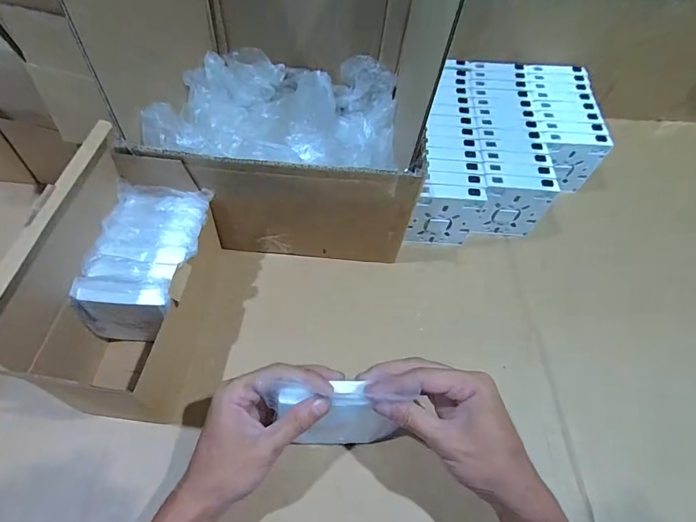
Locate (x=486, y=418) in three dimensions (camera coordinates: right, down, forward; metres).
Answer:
(0.101, 0.117, 0.301)

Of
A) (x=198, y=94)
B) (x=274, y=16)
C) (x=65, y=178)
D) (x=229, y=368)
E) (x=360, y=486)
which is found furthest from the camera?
(x=274, y=16)

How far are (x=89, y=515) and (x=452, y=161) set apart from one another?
0.530 m

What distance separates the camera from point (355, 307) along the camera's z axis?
48.3 cm

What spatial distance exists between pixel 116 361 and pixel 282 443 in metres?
0.227

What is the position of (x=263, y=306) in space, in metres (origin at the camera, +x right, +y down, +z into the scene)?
(-0.101, 0.054, 0.466)

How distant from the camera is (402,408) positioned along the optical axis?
1.012 feet

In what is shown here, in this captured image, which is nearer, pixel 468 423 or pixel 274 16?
pixel 468 423

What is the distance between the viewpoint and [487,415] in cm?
30.2

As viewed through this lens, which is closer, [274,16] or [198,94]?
[198,94]

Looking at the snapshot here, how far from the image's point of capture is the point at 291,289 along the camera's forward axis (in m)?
0.486

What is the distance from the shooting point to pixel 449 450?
29.5cm

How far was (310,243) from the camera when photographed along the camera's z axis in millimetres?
491

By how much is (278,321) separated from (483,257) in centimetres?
27.3

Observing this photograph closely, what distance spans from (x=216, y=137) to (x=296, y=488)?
374mm

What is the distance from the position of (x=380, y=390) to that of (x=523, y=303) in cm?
25.9

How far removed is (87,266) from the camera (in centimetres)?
36.1

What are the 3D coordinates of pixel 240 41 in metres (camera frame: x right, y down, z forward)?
(-0.155, -0.311, 0.575)

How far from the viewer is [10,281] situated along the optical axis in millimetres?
250

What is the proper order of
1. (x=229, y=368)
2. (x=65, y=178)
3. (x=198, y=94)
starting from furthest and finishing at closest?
(x=198, y=94) → (x=229, y=368) → (x=65, y=178)

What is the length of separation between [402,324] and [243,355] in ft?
0.602

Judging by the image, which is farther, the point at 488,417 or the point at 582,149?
the point at 582,149

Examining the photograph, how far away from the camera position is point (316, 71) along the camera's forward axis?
1.949 feet
